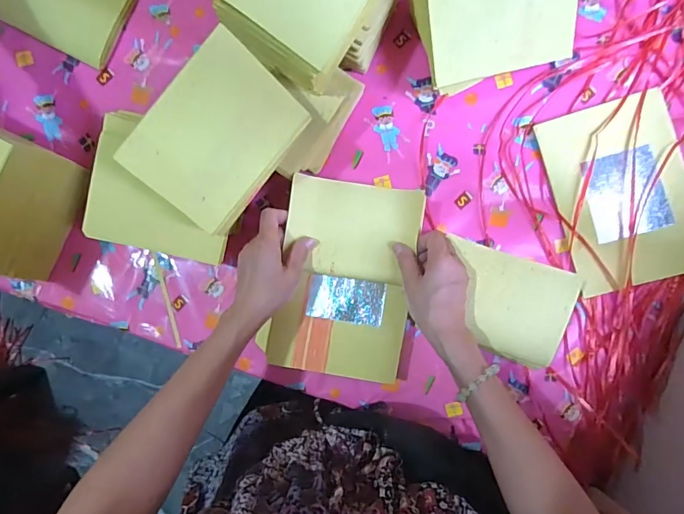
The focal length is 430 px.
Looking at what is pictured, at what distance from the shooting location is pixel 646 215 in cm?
56.3

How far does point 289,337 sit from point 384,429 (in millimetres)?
154

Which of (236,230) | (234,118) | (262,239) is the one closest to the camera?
(234,118)

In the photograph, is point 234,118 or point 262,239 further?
point 262,239

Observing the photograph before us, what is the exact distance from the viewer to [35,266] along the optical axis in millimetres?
543

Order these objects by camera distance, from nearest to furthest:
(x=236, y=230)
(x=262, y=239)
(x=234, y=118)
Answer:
1. (x=234, y=118)
2. (x=262, y=239)
3. (x=236, y=230)

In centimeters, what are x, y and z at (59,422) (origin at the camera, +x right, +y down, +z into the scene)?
(-91.3, 53.6, 136.2)

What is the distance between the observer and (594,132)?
57.2 cm

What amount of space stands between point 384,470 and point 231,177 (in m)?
0.32

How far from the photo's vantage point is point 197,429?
0.40 m

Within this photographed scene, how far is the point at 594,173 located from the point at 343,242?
0.34 meters

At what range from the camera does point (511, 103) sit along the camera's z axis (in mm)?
585

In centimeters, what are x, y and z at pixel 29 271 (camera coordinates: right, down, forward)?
(-39.1, 1.8, 53.6)

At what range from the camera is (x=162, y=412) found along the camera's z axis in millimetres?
377

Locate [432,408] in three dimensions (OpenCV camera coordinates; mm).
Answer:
(120, 202, 568)

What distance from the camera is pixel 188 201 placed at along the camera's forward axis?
440 millimetres

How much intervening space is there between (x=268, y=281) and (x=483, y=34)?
0.37m

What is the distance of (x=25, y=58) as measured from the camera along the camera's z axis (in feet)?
1.89

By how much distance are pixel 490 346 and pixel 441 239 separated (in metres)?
0.14

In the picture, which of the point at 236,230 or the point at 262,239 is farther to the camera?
the point at 236,230

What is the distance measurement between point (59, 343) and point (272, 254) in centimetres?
118.7

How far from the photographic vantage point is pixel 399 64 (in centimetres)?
58.8

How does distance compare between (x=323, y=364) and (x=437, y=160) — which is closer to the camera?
(x=323, y=364)
